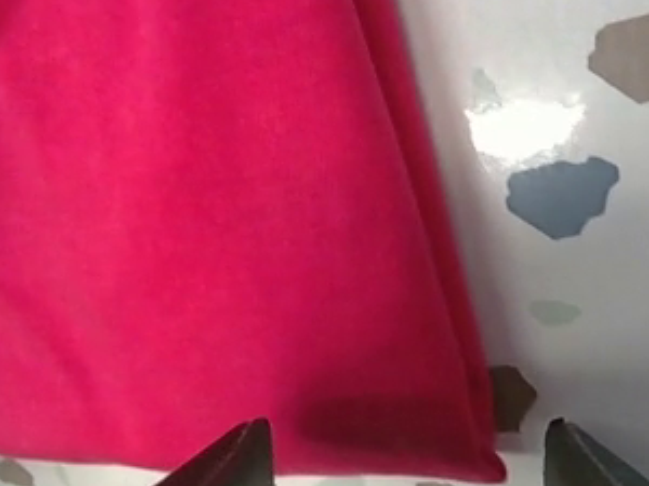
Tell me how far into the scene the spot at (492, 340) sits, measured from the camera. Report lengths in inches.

5.8 in.

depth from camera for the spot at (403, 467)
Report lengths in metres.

0.157 m.

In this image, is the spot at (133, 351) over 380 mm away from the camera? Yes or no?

No.

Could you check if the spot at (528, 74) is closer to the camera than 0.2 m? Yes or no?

Yes.

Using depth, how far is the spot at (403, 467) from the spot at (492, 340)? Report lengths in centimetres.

3.1 cm.

